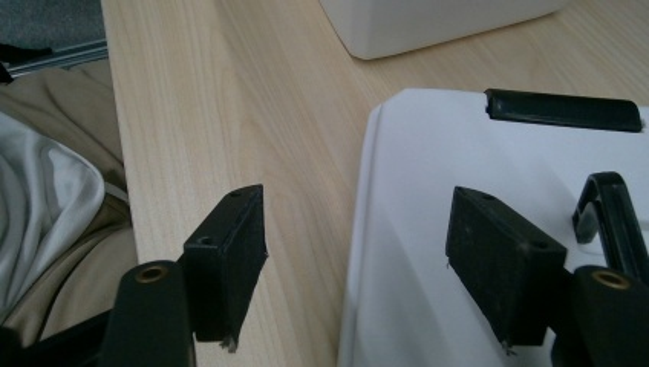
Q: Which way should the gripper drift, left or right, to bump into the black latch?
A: right
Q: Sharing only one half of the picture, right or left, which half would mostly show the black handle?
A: right
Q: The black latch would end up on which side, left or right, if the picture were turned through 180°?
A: left
